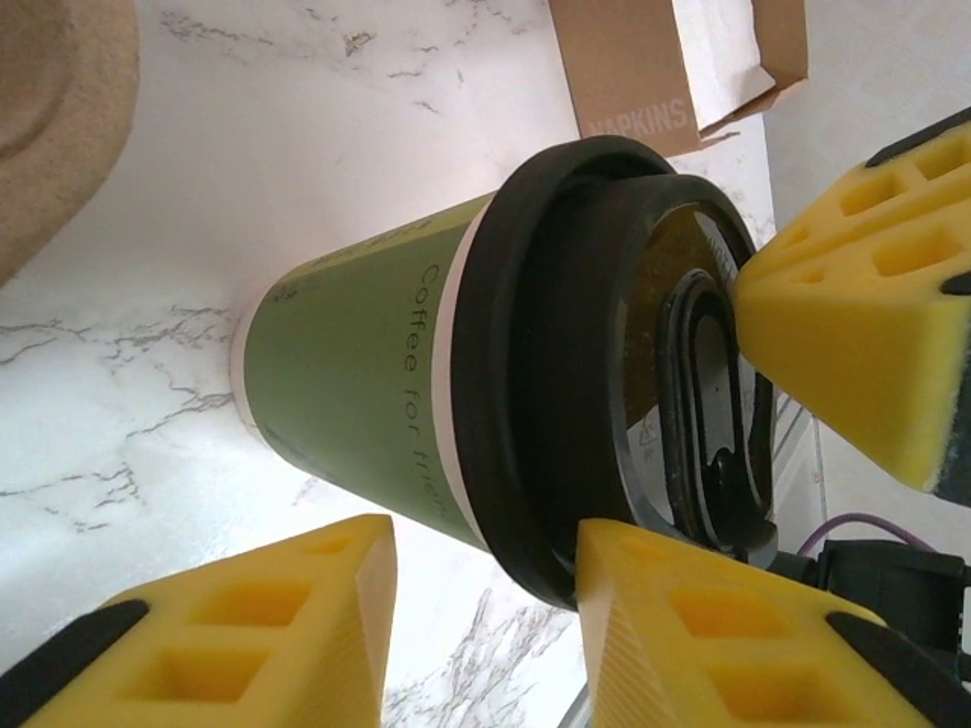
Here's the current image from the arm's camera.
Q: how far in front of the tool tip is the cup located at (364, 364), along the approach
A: 2.4 centimeters
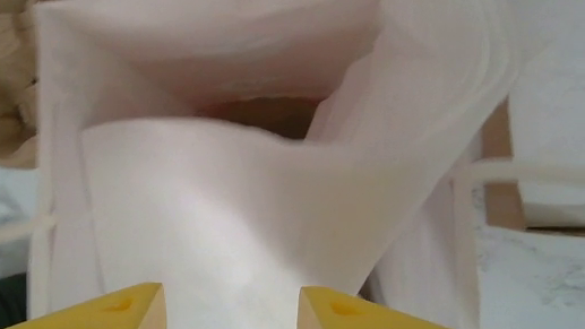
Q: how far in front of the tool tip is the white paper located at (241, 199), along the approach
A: 5.1 centimeters
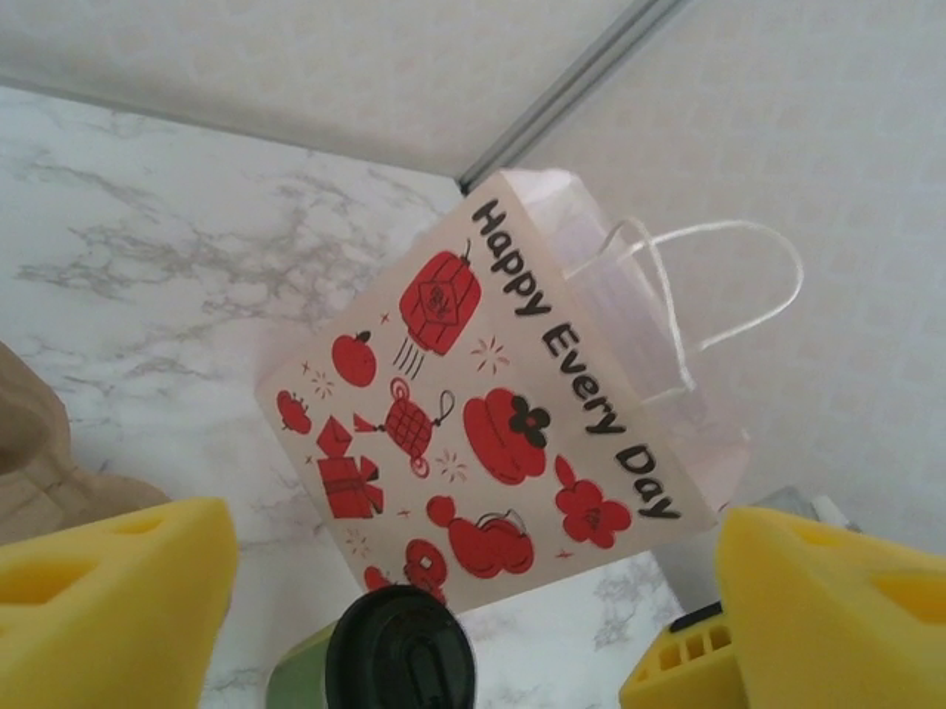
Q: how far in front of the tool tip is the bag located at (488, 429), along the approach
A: 19.8 centimeters
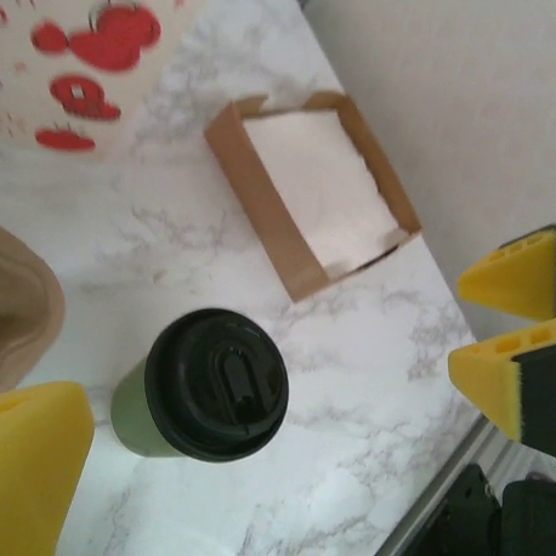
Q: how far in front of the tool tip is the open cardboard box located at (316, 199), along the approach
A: 42.7 centimeters
